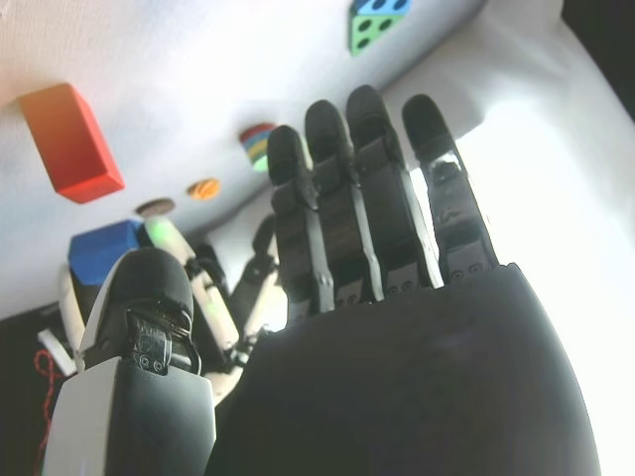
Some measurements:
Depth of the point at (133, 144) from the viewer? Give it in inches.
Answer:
About 10 in.
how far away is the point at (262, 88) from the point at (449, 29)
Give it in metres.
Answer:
Straight line: 0.21 m.
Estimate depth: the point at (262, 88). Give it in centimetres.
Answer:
The point at (262, 88) sits about 28 cm away.
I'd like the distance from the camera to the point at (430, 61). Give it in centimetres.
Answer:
That's 36 cm.
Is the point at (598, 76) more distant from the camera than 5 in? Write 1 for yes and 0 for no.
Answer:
1
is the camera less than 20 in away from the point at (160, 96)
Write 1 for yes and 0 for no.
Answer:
1
